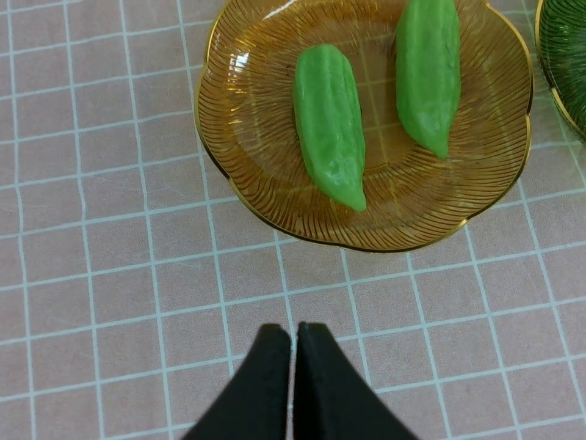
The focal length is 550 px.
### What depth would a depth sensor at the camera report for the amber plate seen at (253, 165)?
Approx. 42.6 cm

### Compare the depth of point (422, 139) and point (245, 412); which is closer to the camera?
Point (245, 412)

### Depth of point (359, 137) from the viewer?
Approx. 39.3 cm

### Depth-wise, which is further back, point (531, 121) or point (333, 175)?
Point (531, 121)

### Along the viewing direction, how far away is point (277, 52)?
Approx. 44.6 cm

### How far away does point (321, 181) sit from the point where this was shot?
Approx. 39.1 cm

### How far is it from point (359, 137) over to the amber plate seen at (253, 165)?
Approx. 8.6 cm

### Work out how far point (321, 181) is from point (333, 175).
Approx. 1.0 cm

